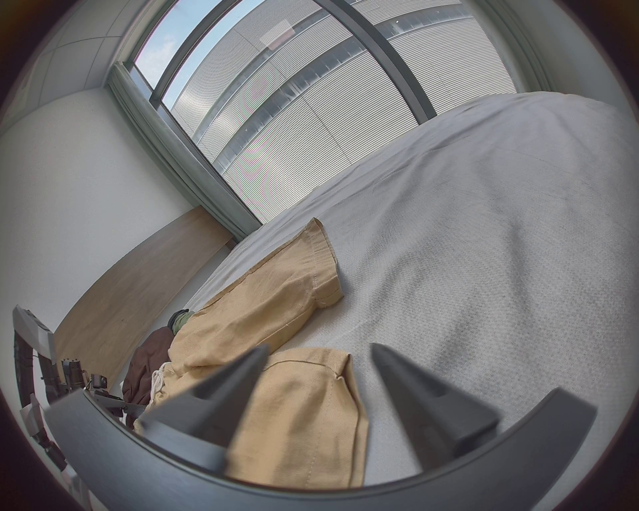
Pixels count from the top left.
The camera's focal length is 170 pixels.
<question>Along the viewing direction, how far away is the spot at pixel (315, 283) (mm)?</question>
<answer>141 mm</answer>
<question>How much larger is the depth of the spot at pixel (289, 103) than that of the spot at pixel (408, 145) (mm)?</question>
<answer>441 mm</answer>
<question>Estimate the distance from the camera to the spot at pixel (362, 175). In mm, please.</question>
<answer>471 mm</answer>
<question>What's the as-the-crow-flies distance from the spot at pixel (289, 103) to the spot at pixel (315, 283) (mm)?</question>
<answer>1243 mm</answer>
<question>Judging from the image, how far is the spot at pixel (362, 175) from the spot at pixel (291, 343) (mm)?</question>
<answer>482 mm</answer>
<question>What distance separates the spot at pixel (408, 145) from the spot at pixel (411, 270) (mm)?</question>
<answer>501 mm</answer>
